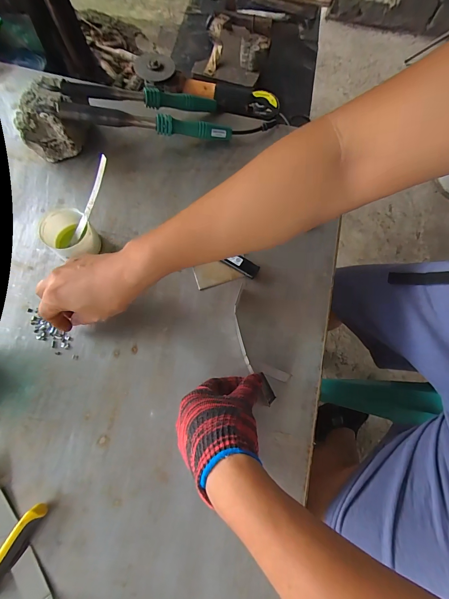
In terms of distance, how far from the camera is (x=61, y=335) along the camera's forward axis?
15.87 inches

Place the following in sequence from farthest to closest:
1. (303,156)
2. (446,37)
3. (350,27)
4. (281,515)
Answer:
(350,27) > (446,37) > (303,156) > (281,515)

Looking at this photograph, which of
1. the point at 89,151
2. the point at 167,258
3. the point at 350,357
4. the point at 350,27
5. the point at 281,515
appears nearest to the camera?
the point at 281,515

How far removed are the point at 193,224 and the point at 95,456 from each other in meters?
0.301

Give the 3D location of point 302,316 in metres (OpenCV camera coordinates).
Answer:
(0.116, 0.025, 0.436)

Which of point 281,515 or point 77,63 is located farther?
point 77,63

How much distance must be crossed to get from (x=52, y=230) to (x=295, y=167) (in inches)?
13.30

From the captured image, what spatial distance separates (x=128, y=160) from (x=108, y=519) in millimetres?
524

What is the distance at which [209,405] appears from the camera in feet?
0.981

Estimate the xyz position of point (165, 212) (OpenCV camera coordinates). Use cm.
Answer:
(-9.4, -14.0, 47.3)

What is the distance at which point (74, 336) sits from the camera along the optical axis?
0.404 meters

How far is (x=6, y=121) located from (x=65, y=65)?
1027 mm

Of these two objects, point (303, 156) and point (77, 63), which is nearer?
point (303, 156)

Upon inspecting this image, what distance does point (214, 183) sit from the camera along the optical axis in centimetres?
49.8

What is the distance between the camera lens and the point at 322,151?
0.858 feet

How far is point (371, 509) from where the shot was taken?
0.350 metres

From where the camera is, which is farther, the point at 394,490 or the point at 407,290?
the point at 407,290

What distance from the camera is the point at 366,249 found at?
1333 mm

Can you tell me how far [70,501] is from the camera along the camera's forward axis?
13.62 inches

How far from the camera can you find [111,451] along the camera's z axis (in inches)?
14.20

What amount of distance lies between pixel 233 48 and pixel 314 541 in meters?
1.076

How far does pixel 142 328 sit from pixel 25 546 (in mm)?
276

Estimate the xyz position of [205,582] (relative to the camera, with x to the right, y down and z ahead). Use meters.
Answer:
(-0.021, 0.316, 0.329)
